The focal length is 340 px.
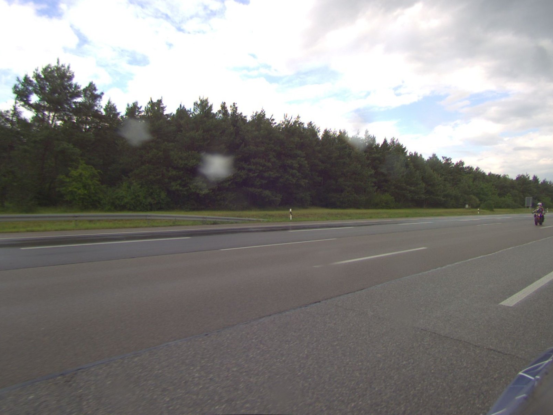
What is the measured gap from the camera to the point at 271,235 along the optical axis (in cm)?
1540

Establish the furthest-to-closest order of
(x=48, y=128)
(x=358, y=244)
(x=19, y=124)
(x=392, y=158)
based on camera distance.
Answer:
1. (x=392, y=158)
2. (x=48, y=128)
3. (x=19, y=124)
4. (x=358, y=244)

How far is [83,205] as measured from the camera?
1154 inches

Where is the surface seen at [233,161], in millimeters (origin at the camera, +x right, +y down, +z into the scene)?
(-5109, -5242, 40618)

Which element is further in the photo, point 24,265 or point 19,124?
point 19,124

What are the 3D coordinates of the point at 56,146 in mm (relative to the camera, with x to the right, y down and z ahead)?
(-19147, -5114, 28704)

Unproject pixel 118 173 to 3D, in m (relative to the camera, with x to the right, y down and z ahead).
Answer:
(-17.29, -3.52, 36.36)

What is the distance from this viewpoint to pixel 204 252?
9.72 meters

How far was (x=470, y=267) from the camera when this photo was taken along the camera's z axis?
8.23 m

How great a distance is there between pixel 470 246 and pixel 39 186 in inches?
1410

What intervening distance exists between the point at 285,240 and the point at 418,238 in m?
5.97

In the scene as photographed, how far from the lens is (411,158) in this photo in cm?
7720

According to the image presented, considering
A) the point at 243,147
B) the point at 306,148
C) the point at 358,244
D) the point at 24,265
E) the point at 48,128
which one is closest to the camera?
the point at 24,265

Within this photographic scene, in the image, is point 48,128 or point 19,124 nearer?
point 19,124

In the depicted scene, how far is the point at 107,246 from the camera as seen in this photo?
1071 centimetres

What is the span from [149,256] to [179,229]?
922cm

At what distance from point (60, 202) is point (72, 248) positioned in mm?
25111

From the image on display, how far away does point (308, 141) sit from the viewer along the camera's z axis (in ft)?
176

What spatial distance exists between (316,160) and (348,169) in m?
7.76

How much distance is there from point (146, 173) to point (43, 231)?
57.4 feet

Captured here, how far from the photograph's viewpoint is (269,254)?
9.56 m

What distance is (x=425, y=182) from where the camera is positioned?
74000 mm

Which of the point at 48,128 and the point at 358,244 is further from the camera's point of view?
the point at 48,128
